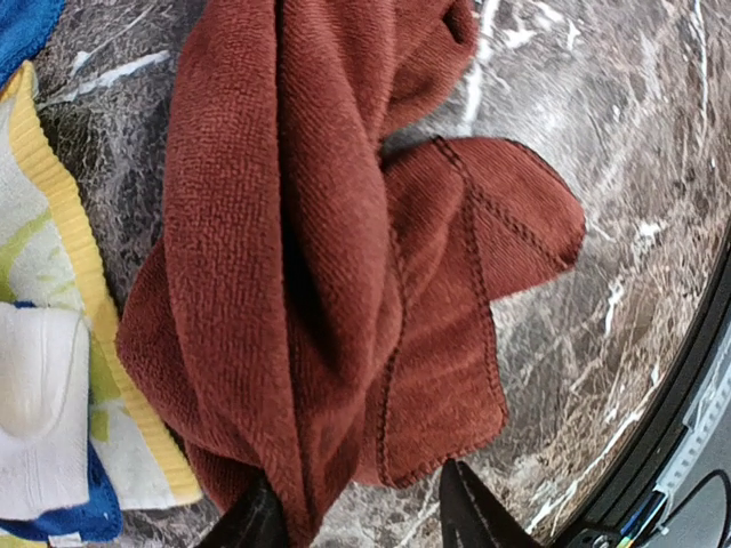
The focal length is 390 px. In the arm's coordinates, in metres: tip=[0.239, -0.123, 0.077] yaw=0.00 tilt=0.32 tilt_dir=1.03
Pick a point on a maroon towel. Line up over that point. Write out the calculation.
Maroon towel: pixel (308, 333)
Going straight down, the gripper lands at: (336, 385)
Gap right in the picture ~ -0.012 m
Gap up in the picture ~ 0.040 m
Picture right, in the arm's axes = (cos(yaw), sin(yaw)) = (cos(0.00), sin(0.00)) = (1.000, 0.000)
Picture up, in the arm's axes = (-sin(yaw), cos(yaw)) = (0.000, 1.000)
Move = gap right * picture right + gap up * picture up = -0.012 * (1.000, 0.000) + 0.040 * (0.000, 1.000) = (-0.012, 0.040) m
Goal = tip + move = (0.239, -0.123) + (-0.012, 0.040) = (0.227, -0.083) m
Length of the move = sqrt((-0.012)**2 + 0.040**2) = 0.042 m
Lined up before the move (within 0.02 m)? 0.042 >= 0.02, so no
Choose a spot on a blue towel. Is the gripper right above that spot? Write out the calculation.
Blue towel: pixel (95, 520)
Going straight down, the gripper lands at: (336, 385)
Gap right in the picture ~ -0.128 m
Gap up in the picture ~ -0.074 m
Picture right, in the arm's axes = (cos(yaw), sin(yaw)) = (cos(0.00), sin(0.00)) = (1.000, 0.000)
Picture up, in the arm's axes = (-sin(yaw), cos(yaw)) = (0.000, 1.000)
Move = gap right * picture right + gap up * picture up = -0.128 * (1.000, 0.000) + (-0.074) * (0.000, 1.000) = (-0.128, -0.074) m
Goal = tip + move = (0.239, -0.123) + (-0.128, -0.074) = (0.111, -0.197) m
Length of the move = sqrt((-0.128)**2 + (-0.074)**2) = 0.148 m
Lined up (within 0.02 m)? 0.148 >= 0.02, so no
